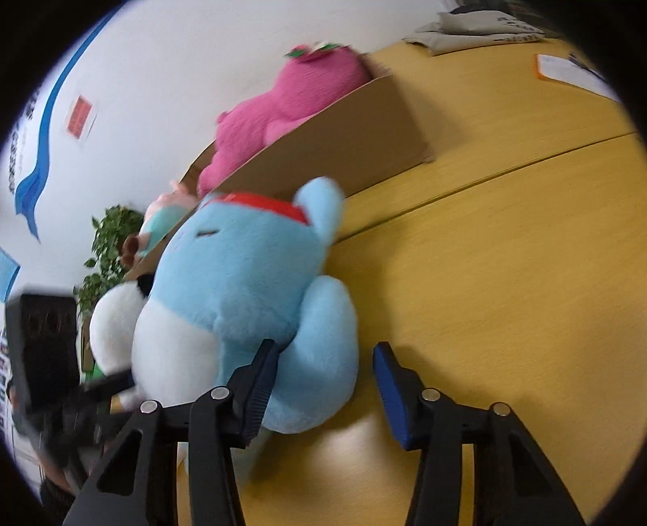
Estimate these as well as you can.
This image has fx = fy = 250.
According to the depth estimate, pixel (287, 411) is 0.103 metres from the camera.
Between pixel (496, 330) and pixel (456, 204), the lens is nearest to pixel (496, 330).
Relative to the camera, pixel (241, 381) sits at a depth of 0.083 metres.
